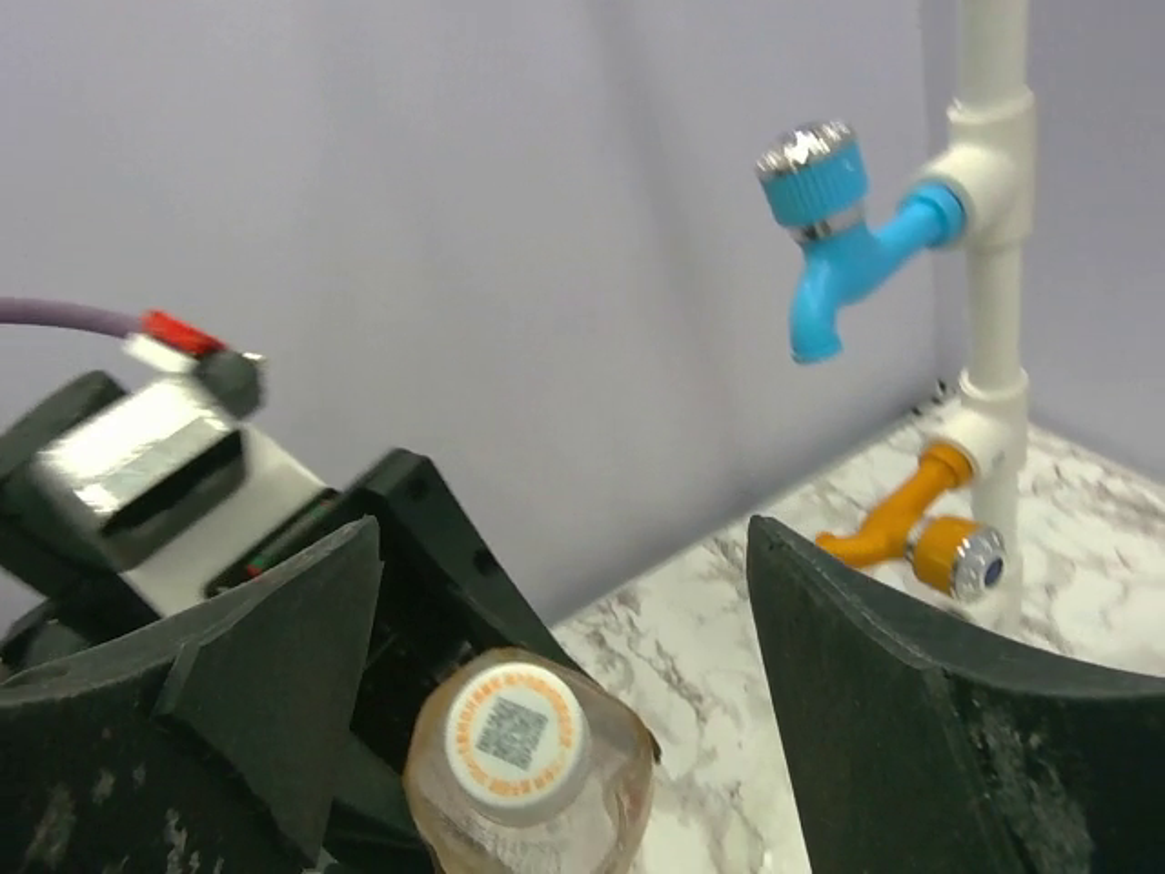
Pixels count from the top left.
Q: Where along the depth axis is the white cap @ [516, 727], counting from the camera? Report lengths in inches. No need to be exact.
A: 6 inches
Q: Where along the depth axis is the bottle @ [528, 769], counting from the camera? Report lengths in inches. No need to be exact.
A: 6 inches
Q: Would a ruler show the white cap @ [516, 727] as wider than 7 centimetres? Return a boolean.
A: False
